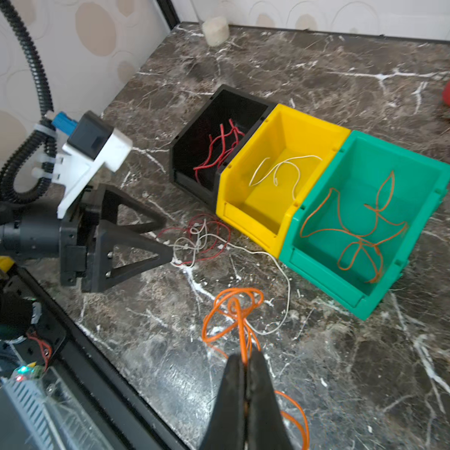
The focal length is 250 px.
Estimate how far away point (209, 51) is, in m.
0.634
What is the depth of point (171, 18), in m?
0.757
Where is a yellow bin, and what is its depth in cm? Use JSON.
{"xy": [258, 205], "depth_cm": 40.9}
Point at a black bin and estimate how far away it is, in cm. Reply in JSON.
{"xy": [230, 104], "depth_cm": 45.4}
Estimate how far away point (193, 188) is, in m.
0.416
